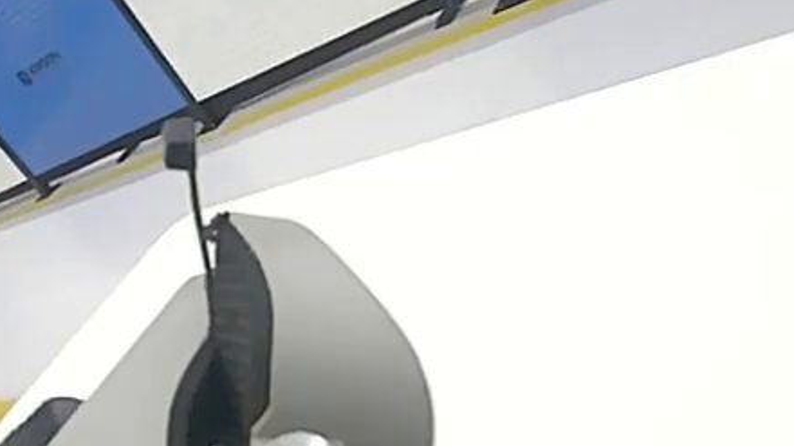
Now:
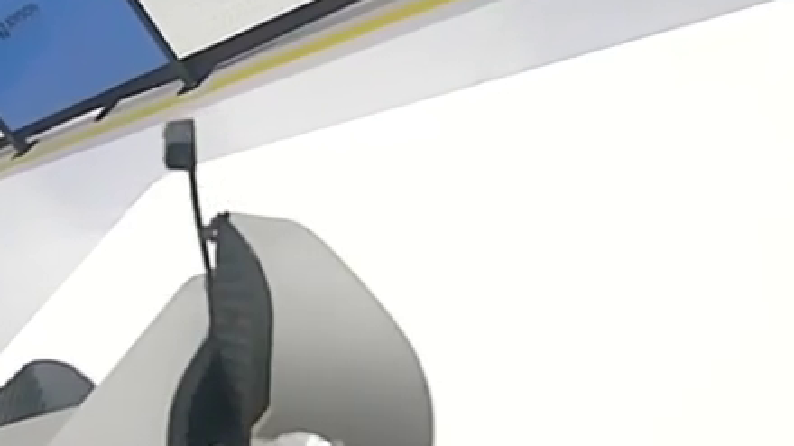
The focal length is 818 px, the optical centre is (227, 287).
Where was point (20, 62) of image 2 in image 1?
[43, 108]
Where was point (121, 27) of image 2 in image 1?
[141, 72]
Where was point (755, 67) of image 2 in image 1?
[742, 105]
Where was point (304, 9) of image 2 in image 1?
[319, 50]
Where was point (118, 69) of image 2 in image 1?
[138, 113]
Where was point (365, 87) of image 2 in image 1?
[381, 125]
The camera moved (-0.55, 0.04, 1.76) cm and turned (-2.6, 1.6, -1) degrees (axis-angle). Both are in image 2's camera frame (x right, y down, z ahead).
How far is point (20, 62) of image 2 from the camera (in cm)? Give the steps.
Match in image 1: (43, 108)
Lens distortion: small
With the camera's turn undone = (43, 108) rotated by (2.6, -1.6, 1) degrees = (20, 64)
Disparity in y = 64 − 62 = 2 px, too small to triangulate
Depth ≈ 350.8 cm
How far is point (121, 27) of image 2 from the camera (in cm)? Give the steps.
Match in image 1: (141, 72)
Lens distortion: small
With the camera's turn undone = (141, 72) rotated by (2.6, -1.6, 1) degrees = (121, 29)
Disparity in y = 29 − 27 = 2 px, too small to triangulate
Depth ≈ 314.4 cm
